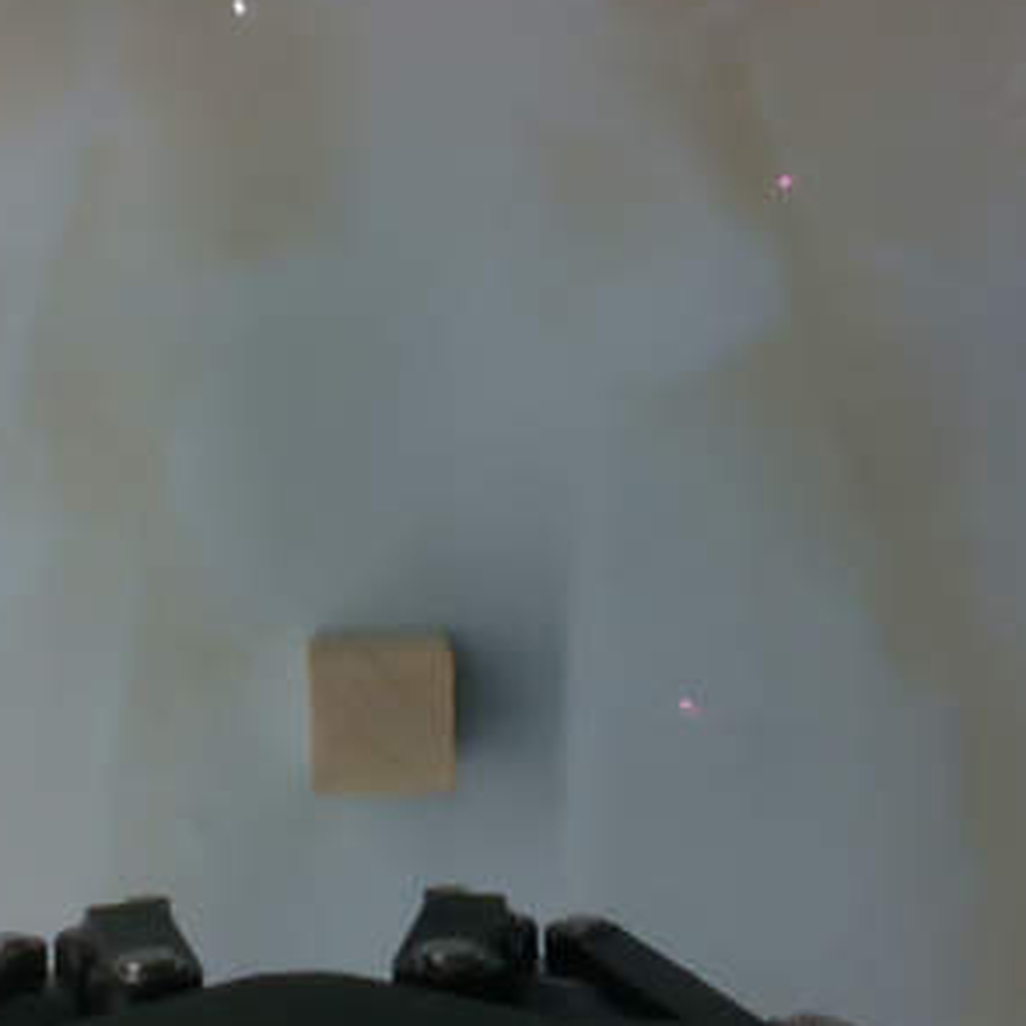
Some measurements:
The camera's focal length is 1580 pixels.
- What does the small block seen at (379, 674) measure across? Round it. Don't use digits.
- Three centimetres.
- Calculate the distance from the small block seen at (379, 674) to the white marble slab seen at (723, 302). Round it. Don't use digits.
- Twelve centimetres.
